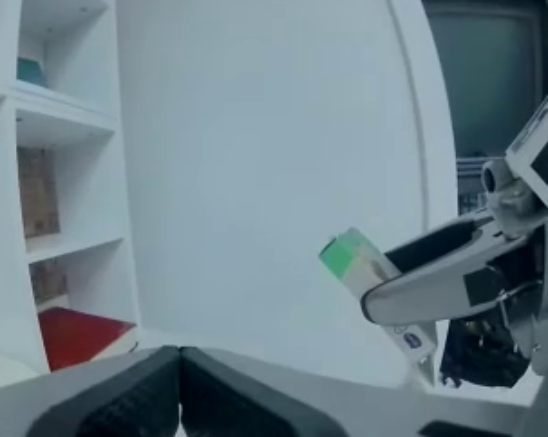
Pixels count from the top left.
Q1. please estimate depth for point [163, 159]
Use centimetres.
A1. roughly 82.8 cm

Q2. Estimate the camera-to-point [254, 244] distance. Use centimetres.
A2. roughly 83.3 cm

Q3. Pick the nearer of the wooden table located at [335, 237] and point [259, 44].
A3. can't see any wooden table

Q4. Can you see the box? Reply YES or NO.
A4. YES

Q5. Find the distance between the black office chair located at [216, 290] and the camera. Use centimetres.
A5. not in frame

